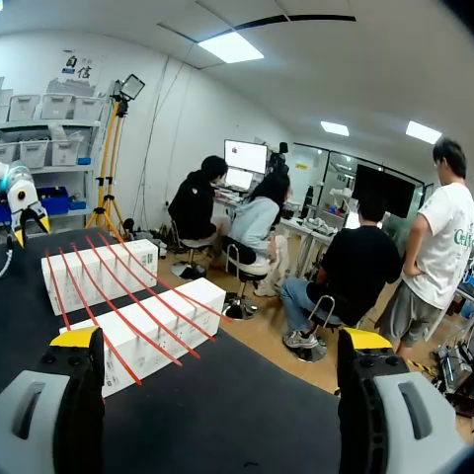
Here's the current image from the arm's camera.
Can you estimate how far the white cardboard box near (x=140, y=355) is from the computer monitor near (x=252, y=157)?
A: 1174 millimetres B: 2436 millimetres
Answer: B
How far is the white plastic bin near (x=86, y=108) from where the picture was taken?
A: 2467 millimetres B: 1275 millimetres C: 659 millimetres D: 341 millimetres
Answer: B
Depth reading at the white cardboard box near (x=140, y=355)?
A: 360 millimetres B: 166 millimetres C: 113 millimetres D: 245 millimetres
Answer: D
